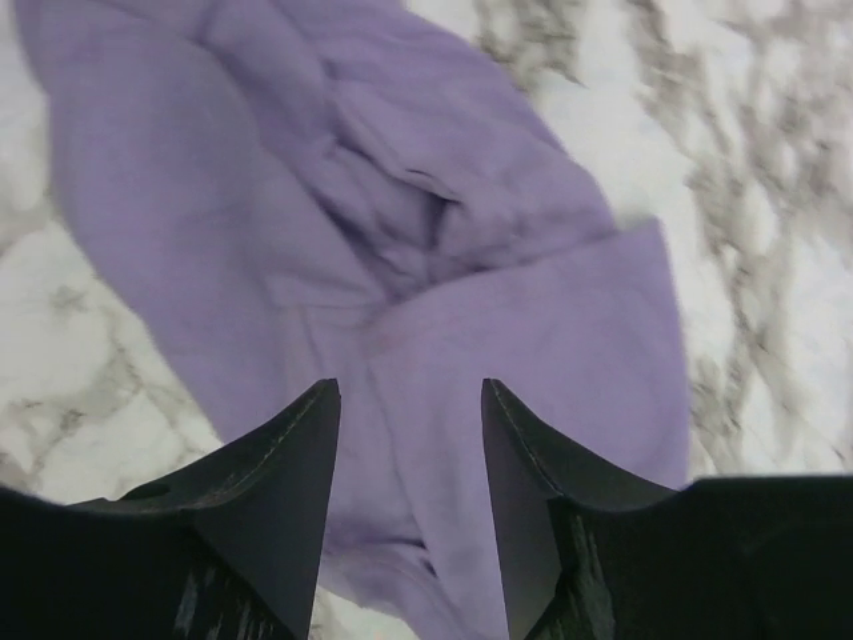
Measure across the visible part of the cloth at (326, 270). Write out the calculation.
Actual span ~ 20.6 cm
Opposite edges: (180, 376), (538, 120)
Apparent span = sqrt((538 - 180)**2 + (376 - 120)**2) = 440 px
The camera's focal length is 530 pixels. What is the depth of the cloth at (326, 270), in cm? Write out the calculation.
Depth = focal length * actual span / apparent span = 530 * 20.6 / 440 = 24.8 cm
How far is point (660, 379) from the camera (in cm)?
30.4
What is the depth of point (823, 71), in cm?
29.6
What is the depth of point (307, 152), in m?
0.242
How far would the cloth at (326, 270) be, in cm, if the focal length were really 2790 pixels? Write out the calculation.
Depth = focal length * actual span / apparent span = 2790 * 20.6 / 440 = 130.6 cm
